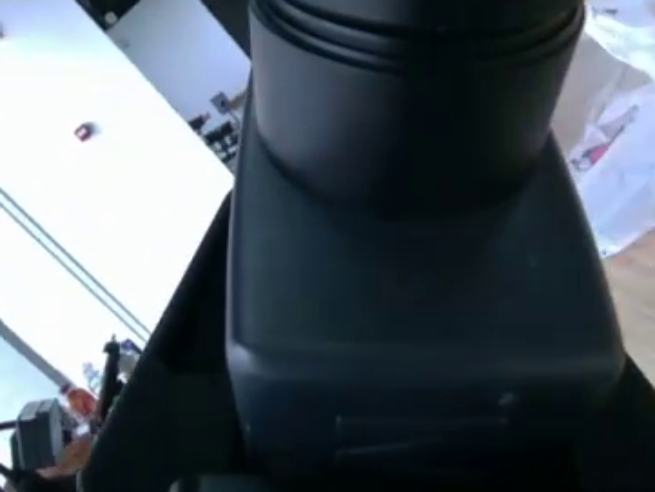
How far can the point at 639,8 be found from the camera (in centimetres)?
44.7

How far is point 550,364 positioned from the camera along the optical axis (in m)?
0.06

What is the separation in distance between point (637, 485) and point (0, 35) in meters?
3.97

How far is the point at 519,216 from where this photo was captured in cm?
7.0

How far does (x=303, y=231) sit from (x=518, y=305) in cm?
2.4

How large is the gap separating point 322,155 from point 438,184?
0.044ft

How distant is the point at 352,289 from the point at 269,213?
0.045 feet

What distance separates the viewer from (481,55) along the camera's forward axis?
56 millimetres

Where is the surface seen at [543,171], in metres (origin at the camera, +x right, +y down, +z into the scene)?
(0.027, -0.009, 0.074)

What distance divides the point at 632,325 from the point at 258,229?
1.131ft

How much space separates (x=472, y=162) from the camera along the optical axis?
65 mm

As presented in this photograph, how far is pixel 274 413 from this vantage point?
0.202ft

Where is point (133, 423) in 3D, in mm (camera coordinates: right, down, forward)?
(-24, 22, 74)

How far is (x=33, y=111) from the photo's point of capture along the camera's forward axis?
334.1cm

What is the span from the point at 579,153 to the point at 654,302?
8.14 inches

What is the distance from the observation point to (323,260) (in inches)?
2.58

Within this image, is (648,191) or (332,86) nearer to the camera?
(332,86)

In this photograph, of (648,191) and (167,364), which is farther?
(648,191)

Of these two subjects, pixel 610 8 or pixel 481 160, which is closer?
pixel 481 160

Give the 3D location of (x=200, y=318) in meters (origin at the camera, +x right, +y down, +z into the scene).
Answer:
(-0.018, 0.010, 0.083)

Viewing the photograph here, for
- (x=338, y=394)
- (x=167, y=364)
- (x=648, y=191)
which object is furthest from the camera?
(x=648, y=191)

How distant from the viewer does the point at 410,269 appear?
6.5 centimetres

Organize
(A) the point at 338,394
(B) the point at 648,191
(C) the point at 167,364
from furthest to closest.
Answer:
(B) the point at 648,191
(C) the point at 167,364
(A) the point at 338,394
